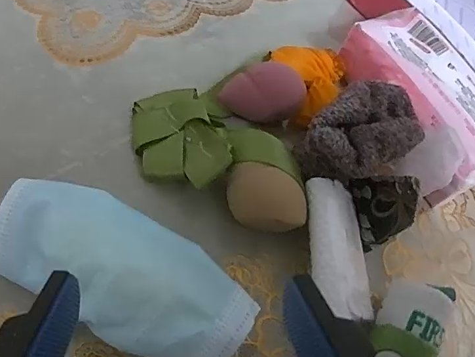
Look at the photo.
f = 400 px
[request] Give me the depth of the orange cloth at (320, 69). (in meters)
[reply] Estimated at 0.26 meters.
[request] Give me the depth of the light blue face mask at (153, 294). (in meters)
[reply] Estimated at 0.17 meters.
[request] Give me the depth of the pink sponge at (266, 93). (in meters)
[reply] Estimated at 0.23 meters.
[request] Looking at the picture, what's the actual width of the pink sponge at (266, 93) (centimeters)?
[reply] Approximately 5 centimeters.
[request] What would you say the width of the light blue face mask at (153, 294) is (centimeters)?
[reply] That'd be about 6 centimeters.
